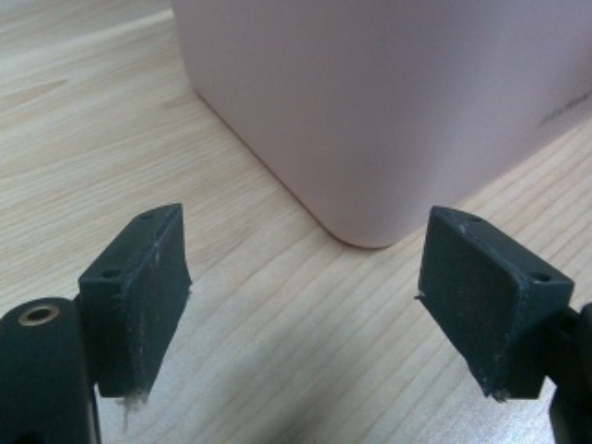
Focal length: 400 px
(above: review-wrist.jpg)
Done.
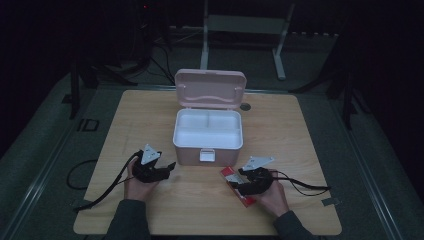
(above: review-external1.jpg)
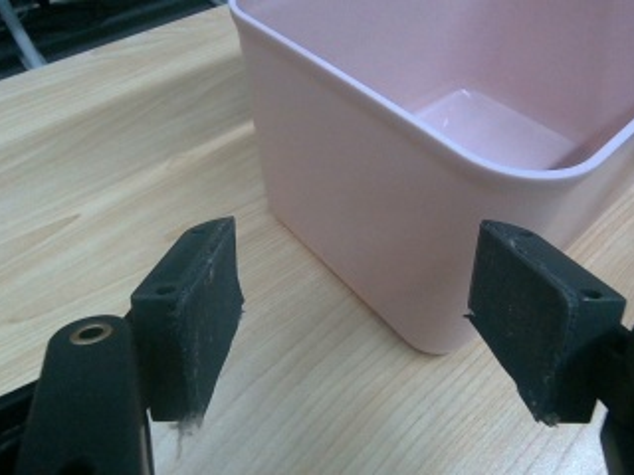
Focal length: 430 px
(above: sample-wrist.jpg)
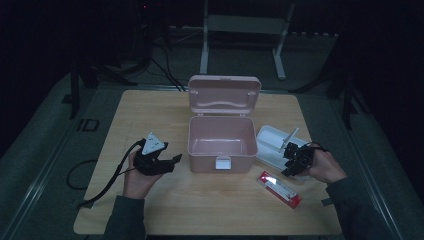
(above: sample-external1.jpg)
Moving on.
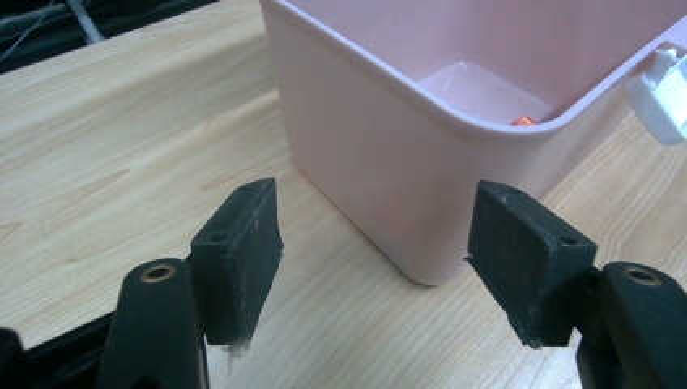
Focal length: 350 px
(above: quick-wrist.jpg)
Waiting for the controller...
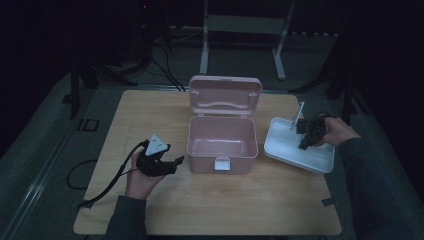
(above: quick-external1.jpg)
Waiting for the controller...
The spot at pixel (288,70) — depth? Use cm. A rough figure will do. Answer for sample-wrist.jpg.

16 cm

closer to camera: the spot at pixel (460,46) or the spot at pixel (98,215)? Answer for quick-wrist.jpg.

the spot at pixel (98,215)

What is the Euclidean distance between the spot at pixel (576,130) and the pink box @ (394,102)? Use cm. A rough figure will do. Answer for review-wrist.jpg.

15 cm

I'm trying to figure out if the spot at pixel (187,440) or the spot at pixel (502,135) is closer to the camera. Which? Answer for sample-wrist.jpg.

the spot at pixel (187,440)

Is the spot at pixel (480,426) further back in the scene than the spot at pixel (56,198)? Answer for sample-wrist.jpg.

no

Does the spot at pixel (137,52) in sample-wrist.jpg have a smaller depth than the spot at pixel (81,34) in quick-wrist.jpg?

yes

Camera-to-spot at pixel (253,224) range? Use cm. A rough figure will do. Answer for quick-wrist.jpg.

8 cm

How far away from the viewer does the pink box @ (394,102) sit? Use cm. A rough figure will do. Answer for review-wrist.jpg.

10 cm

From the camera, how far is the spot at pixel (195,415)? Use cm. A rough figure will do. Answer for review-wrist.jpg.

12 cm

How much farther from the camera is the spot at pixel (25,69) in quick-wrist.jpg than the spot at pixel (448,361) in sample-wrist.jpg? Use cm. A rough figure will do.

13 cm

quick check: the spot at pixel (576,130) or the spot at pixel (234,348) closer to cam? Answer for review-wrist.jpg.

the spot at pixel (234,348)

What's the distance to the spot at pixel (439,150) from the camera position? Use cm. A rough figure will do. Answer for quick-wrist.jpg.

11 cm

